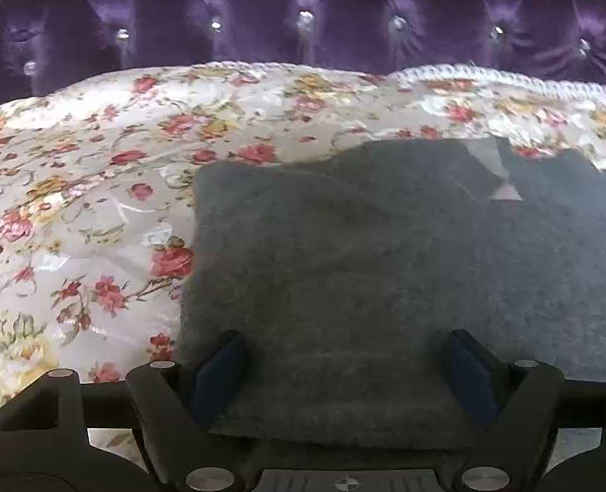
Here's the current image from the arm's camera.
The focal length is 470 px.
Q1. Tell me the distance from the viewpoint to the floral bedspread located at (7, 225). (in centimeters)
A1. 21.7 cm.

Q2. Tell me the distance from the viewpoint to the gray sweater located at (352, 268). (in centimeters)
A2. 16.2 cm.

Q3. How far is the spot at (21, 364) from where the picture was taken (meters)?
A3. 0.146 m.

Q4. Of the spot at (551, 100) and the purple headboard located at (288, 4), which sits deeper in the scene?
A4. The purple headboard located at (288, 4).

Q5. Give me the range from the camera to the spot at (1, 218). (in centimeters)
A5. 22.1 cm.

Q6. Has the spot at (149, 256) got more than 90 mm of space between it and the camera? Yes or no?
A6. Yes.

